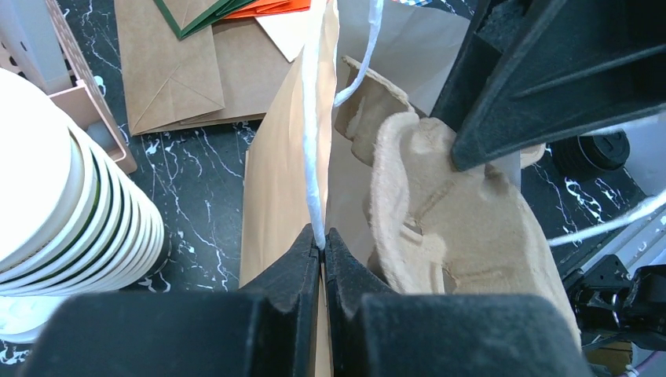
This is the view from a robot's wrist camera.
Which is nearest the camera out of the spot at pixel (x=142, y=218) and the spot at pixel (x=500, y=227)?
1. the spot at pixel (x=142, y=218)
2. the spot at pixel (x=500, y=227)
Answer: 2.
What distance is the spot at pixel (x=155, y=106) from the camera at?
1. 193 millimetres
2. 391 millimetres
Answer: 2.
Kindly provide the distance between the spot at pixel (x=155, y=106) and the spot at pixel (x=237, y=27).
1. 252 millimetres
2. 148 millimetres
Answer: 2.
